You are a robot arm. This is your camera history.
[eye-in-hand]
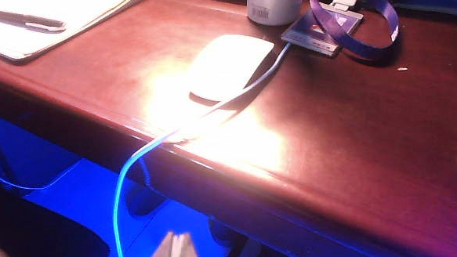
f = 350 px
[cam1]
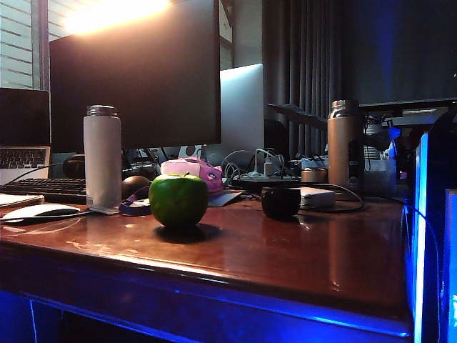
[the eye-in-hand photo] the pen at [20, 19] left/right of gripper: left
